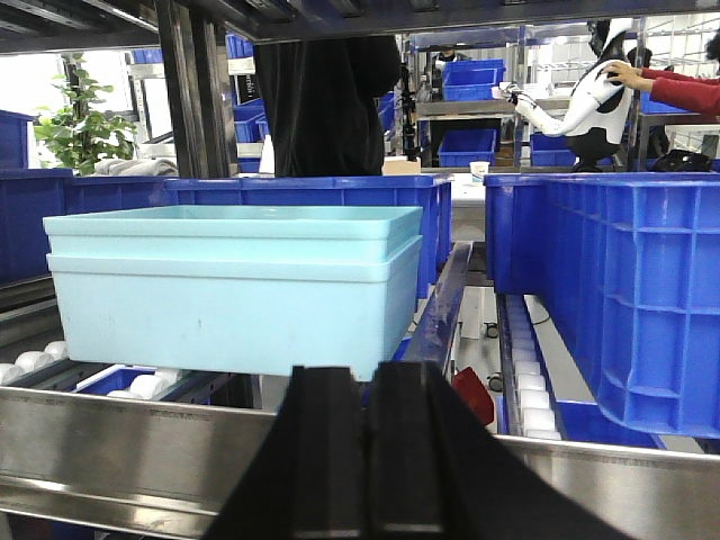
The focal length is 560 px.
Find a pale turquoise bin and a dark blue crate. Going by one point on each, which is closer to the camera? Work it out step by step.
Pale turquoise bin: at (169, 289), depth ≈ 45.5 cm
Dark blue crate: at (30, 191), depth ≈ 84.2 cm
Compare the depths: 45.5 < 84.2
Closer to the camera: pale turquoise bin
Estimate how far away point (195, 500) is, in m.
0.37
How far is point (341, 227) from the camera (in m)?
0.42
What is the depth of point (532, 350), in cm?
55.5
